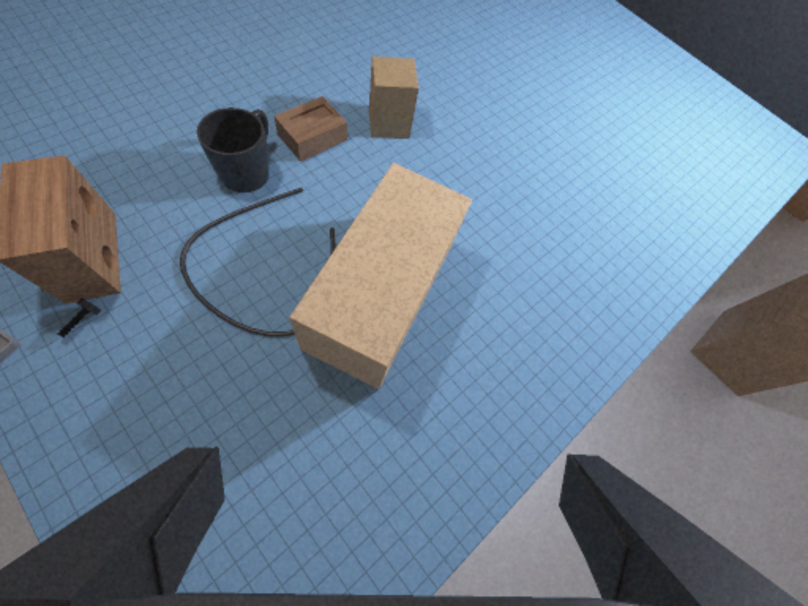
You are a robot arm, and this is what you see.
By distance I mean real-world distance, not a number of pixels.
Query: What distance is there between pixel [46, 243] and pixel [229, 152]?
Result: 0.26 m
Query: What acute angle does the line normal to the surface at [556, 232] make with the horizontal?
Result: 90 degrees
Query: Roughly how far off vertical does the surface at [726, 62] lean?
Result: 0 degrees
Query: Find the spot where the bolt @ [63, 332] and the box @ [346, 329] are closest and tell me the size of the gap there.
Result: 0.23 m
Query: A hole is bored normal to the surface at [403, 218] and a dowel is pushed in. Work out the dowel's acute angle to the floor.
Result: 90 degrees
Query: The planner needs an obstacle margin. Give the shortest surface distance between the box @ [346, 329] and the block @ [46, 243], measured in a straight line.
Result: 0.23 m
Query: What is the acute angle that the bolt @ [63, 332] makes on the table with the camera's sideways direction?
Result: 63 degrees
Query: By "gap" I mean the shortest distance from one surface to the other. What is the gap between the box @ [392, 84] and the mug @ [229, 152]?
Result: 0.15 m
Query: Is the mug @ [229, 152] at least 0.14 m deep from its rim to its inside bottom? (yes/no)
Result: no
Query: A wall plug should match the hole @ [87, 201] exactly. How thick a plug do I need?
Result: 0.03 m
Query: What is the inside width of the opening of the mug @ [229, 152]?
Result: 0.08 m
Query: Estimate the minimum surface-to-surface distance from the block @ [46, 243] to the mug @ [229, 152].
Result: 0.13 m
